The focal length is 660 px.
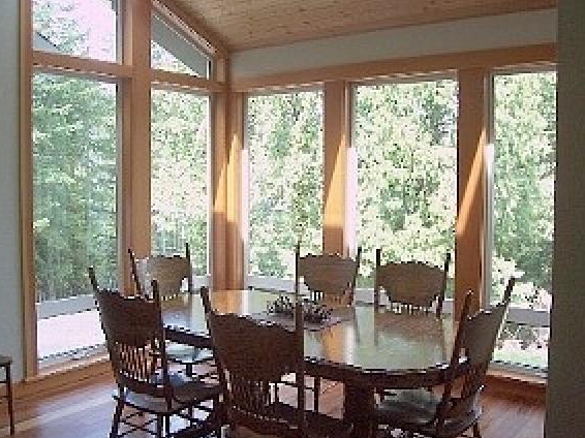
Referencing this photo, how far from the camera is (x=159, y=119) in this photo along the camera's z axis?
564cm

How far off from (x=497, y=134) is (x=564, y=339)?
2.96 metres

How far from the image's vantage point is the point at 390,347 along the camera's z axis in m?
2.89

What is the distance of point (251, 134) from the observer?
618cm

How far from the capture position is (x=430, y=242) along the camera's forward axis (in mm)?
5057

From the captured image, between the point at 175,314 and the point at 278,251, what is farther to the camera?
the point at 278,251

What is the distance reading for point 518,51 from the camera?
14.7ft

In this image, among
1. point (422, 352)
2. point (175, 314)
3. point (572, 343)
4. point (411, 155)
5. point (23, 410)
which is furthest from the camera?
point (411, 155)

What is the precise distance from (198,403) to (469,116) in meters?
2.84

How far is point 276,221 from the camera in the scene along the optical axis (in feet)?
19.7

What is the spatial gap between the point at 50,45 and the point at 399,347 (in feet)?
11.2

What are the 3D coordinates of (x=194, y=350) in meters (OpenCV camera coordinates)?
(-0.60, 0.81, 4.08)

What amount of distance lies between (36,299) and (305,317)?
2323 mm

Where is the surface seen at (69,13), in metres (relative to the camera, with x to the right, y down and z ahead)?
(-1.65, -1.52, 4.90)

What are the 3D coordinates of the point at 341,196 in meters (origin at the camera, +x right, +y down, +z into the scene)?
(0.40, -0.18, 5.43)

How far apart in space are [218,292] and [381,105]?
212cm

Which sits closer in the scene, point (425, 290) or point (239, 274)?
point (425, 290)

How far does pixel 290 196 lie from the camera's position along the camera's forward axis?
19.3 ft

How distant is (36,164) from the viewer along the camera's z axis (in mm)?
4743

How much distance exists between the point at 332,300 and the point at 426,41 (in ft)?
6.95

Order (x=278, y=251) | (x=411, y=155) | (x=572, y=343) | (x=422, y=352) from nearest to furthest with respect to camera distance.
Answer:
(x=572, y=343), (x=422, y=352), (x=411, y=155), (x=278, y=251)

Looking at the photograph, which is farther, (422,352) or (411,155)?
(411,155)

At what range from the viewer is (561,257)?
6.69 feet
